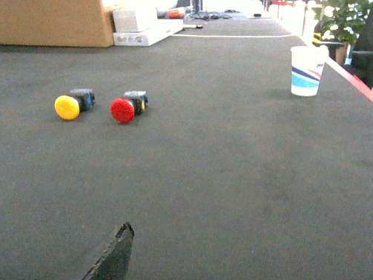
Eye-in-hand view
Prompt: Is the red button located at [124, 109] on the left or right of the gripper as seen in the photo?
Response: Left

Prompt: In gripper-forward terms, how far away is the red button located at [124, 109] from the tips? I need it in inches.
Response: 15.4 in

